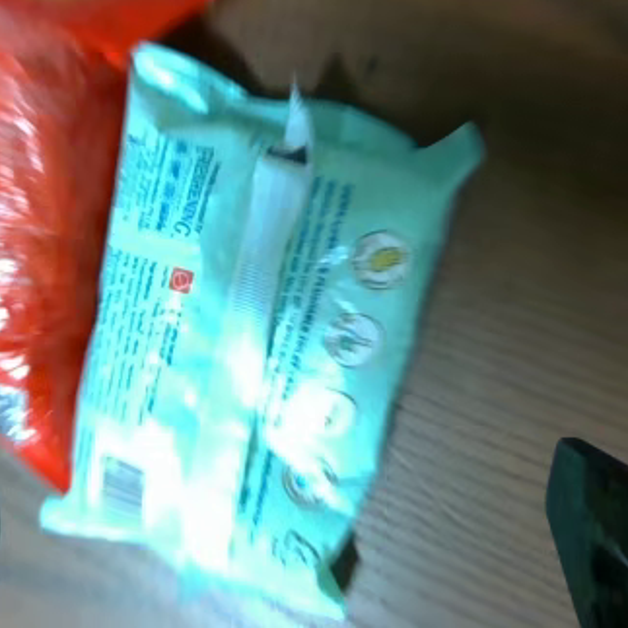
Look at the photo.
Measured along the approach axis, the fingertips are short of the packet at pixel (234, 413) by 4.6 cm.
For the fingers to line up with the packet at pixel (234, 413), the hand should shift 0.5 cm to the left.
